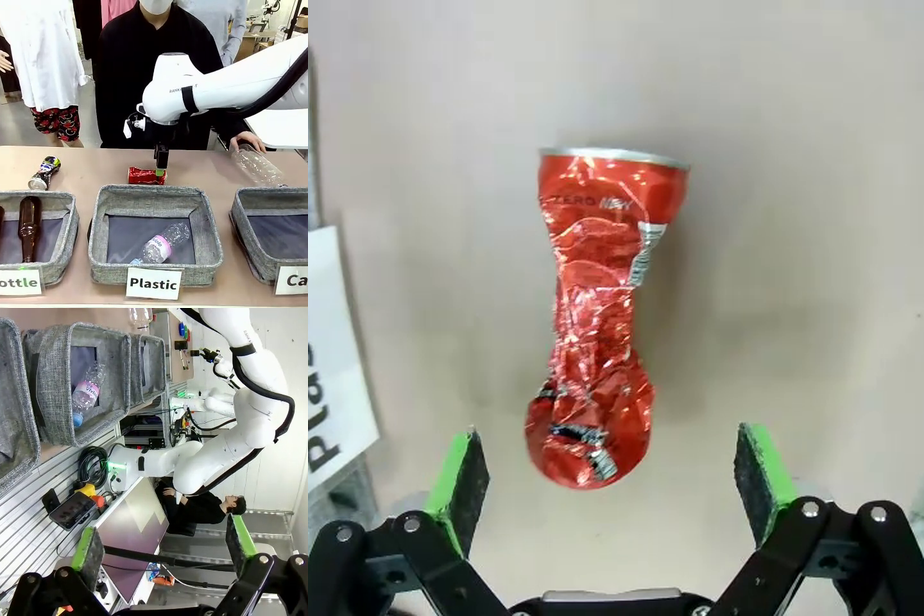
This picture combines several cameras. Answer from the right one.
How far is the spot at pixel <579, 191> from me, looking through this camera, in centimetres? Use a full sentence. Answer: Looking through the camera, the spot at pixel <579, 191> is about 13.6 cm away.
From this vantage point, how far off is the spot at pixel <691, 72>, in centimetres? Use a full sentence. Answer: The depth of the spot at pixel <691, 72> is 16.7 cm.
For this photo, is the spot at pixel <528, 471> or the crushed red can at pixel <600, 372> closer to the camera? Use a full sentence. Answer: Between the spot at pixel <528, 471> and the crushed red can at pixel <600, 372>, the one that comes first in depth is the crushed red can at pixel <600, 372>.
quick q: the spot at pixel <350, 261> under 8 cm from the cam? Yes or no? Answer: No
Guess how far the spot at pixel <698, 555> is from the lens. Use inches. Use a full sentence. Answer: Seen from the camera, the spot at pixel <698, 555> lies at a depth of 9.5 in.
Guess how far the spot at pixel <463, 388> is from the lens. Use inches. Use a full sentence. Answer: The distance between the lens and the spot at pixel <463, 388> is 8.1 in.
